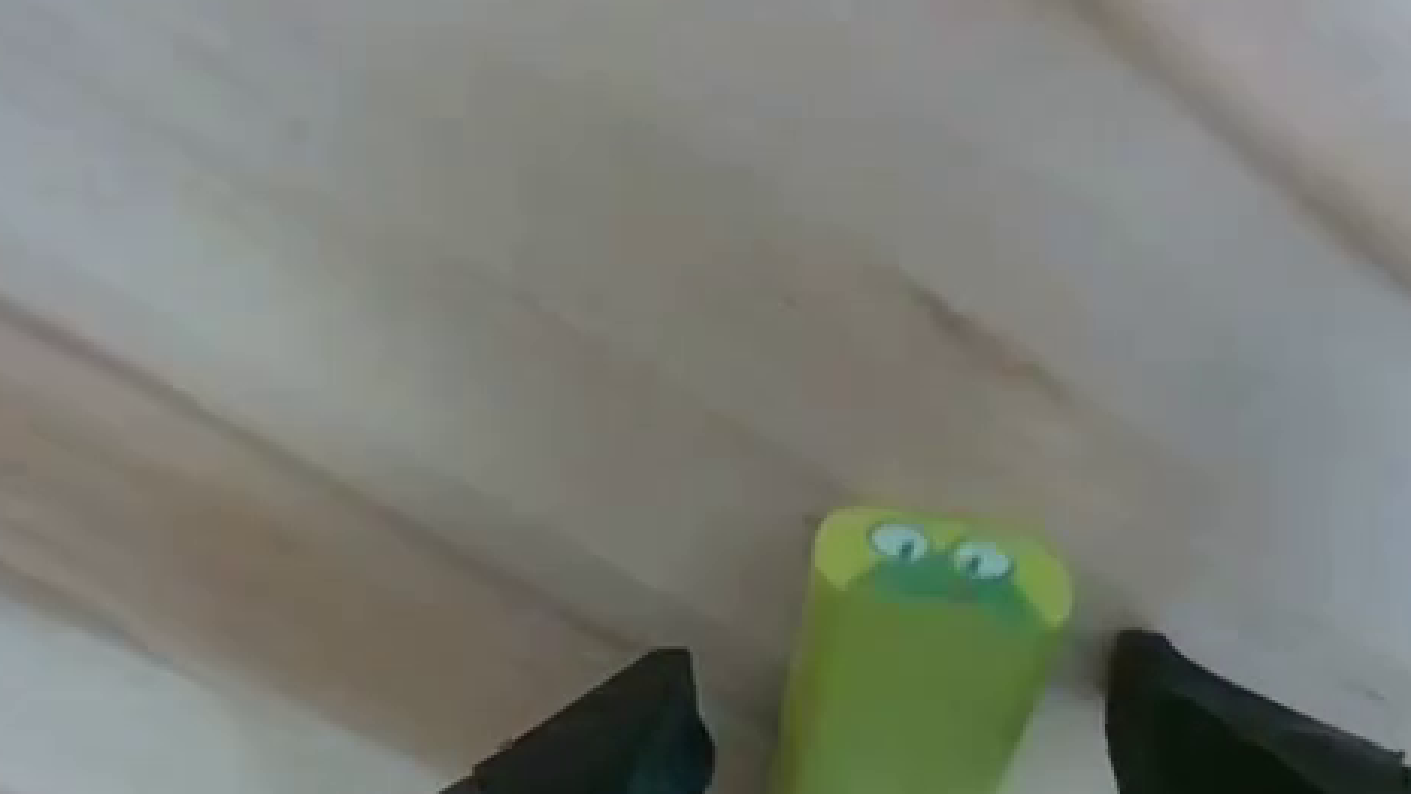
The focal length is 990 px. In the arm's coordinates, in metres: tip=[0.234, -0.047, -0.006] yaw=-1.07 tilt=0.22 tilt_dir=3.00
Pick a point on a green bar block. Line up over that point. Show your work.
Green bar block: at (940, 595)
Spot straight below the gripper: (917, 686)
Offset right in the picture ≈ 0.002 m
Offset up in the picture ≈ 0.017 m
Picture right, in the arm's axes = (cos(yaw), sin(yaw)) = (cos(-1.07), sin(-1.07)) = (0.480, -0.877)
Picture up, in the arm's axes = (-sin(yaw), cos(yaw)) = (0.877, 0.480)
Move = offset right × picture right + offset up × picture up = 0.002 × (0.480, -0.877) + 0.017 × (0.877, 0.480) = (0.016, 0.006) m
New position = tip + move = (0.234, -0.047) + (0.016, 0.006) = (0.250, -0.041) m
Length of the move = √(0.016² + 0.006²) = 0.017 m
Lined up before the move (within 0.02 m)? 0.017 < 0.02, so yes
